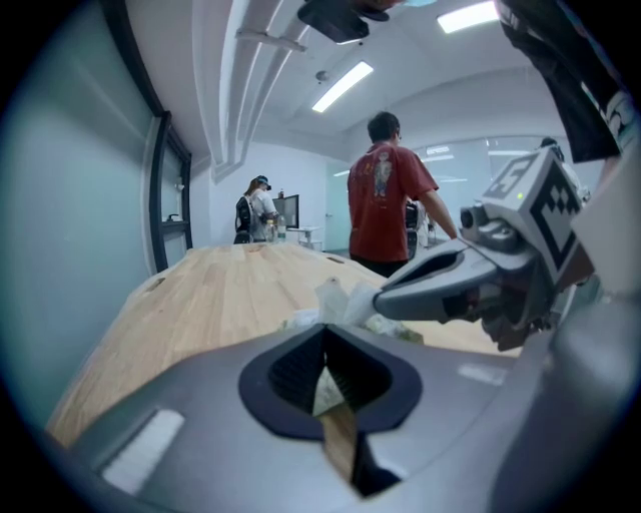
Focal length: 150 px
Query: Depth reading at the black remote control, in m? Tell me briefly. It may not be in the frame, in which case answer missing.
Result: missing
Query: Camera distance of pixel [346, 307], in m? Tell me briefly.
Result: It's 0.14 m away.
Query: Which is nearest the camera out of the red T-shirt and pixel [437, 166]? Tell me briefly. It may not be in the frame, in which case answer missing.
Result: The red T-shirt is closer.
